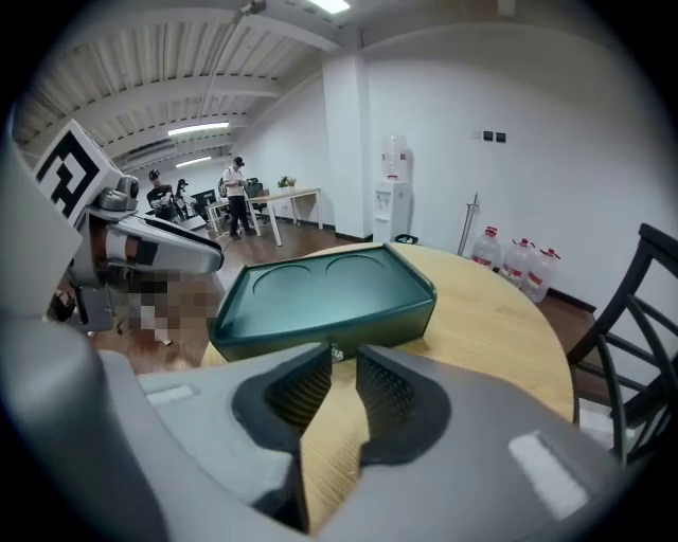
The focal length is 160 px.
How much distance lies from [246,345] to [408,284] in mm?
180

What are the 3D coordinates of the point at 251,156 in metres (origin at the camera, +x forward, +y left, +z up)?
(3.118, 2.301, 2.754)

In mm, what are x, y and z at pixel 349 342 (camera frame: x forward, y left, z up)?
(154, -4, -77)

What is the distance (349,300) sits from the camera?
0.534 ft

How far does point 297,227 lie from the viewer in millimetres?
2912

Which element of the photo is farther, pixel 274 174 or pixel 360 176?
pixel 274 174

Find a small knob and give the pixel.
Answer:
[336, 353]

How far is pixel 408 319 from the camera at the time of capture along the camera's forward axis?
0.508ft

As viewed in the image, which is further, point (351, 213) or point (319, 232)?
point (319, 232)

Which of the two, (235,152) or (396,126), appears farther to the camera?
(235,152)

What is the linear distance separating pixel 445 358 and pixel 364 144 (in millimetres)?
1937

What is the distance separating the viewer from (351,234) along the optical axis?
2098mm

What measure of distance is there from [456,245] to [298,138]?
270.4 centimetres

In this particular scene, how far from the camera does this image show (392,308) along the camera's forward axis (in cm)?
15.0

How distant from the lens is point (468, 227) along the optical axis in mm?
1293

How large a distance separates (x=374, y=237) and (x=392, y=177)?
2.280ft

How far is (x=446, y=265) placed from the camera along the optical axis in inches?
13.00

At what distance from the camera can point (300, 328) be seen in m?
0.142

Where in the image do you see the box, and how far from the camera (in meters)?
[319, 291], 0.175 meters
